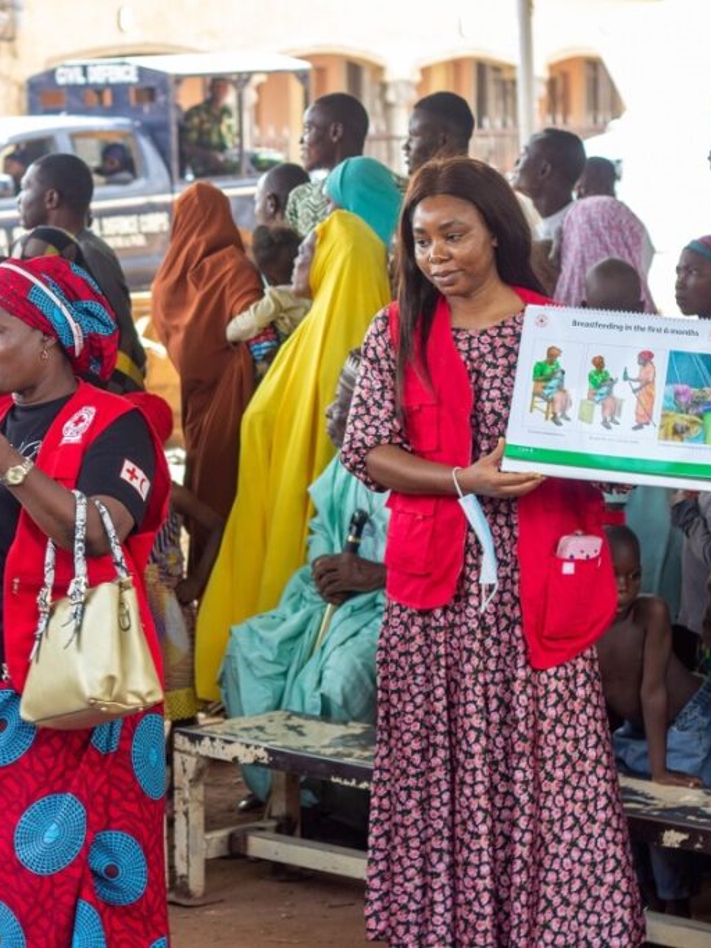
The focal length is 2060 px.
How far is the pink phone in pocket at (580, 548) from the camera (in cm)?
447.7
